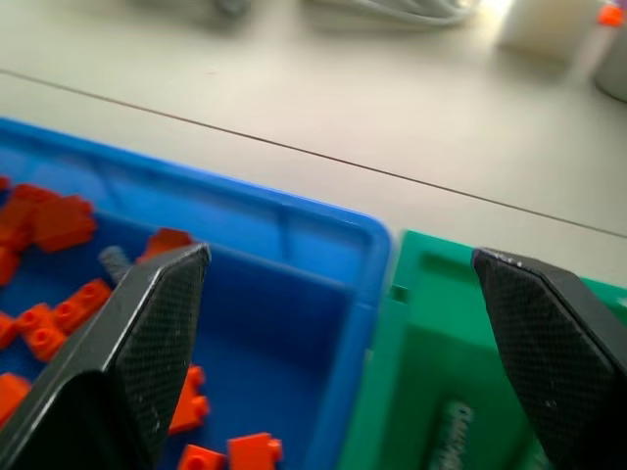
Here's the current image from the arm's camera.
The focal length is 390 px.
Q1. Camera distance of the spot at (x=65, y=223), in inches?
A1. Roughly 9.7in.

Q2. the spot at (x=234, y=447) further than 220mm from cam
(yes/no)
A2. no

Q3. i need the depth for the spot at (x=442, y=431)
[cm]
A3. I'd say 17.6cm.

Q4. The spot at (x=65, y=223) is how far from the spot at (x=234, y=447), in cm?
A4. Looks like 17.7cm.

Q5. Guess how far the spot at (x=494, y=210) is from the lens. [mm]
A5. Maybe 266mm.

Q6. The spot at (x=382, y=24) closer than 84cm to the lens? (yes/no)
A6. yes

